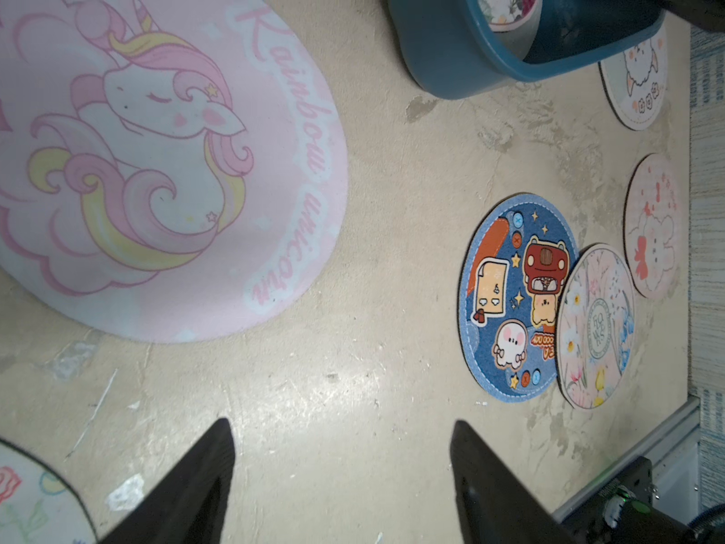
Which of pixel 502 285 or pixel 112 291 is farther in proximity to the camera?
pixel 502 285

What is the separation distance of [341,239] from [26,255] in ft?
0.482

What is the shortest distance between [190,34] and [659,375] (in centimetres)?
62.7

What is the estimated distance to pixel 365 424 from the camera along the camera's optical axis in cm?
20.9

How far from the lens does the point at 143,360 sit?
14.7 cm

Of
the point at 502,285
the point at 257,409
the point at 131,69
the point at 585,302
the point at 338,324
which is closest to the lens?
the point at 131,69

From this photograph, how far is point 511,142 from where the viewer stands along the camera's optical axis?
0.270 metres

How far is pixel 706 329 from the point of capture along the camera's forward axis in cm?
50.2

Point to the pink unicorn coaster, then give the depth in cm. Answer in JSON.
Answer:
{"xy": [140, 165], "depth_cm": 14.1}

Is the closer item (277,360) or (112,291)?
(112,291)

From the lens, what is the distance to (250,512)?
175 millimetres

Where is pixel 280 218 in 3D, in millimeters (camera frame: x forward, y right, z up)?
(175, -48, 29)

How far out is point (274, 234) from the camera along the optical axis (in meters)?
0.174

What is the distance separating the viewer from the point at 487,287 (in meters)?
0.262

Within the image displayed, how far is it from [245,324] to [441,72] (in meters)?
0.184

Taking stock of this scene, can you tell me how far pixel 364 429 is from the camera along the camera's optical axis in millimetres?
209

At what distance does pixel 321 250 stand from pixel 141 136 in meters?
0.104

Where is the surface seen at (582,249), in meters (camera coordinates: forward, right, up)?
(0.334, 0.236, 0.023)

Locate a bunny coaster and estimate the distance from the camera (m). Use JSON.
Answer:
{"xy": [654, 231], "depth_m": 0.412}
